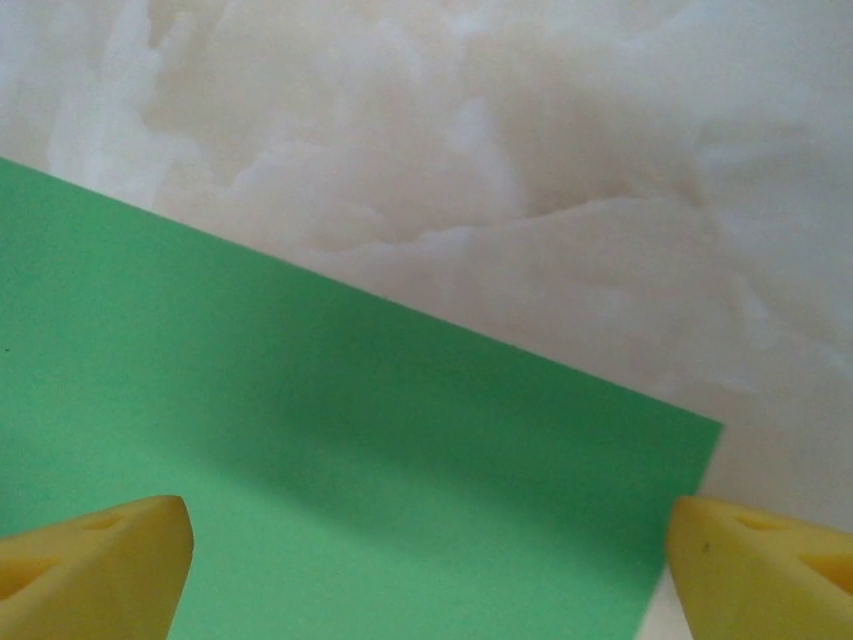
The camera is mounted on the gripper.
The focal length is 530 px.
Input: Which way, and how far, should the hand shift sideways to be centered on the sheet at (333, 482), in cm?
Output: Left 2.0 cm
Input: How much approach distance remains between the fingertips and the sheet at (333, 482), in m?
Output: About 0.018 m
